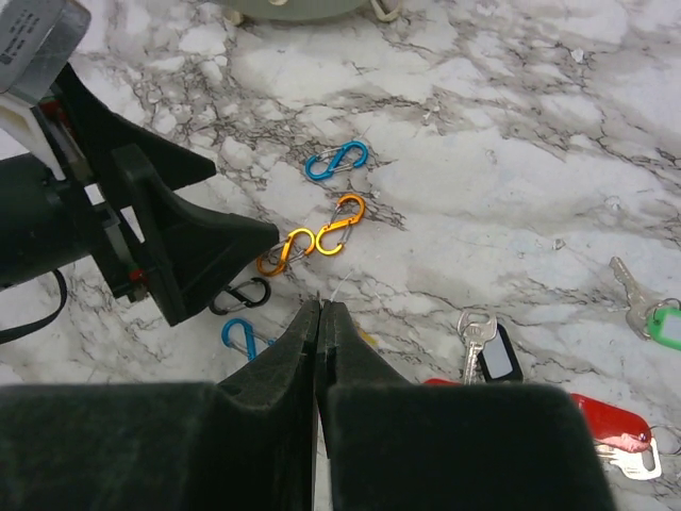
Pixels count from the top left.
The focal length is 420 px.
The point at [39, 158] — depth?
16.9cm
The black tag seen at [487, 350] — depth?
26.0cm
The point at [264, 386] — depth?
7.5cm
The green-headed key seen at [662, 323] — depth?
24.4cm
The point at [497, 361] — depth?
25.3cm
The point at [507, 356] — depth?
25.1cm
